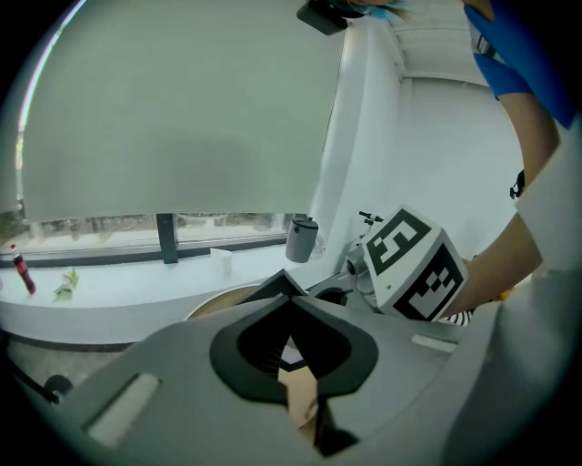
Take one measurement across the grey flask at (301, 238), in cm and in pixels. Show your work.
Real size ≈ 19.7 cm
Endpoints: (288, 236), (315, 241)
Size in pixels = √((315 − 288)² + (241 − 236)²) = 27 px
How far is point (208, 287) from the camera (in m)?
0.57
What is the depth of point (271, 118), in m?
0.63
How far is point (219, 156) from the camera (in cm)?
55.9
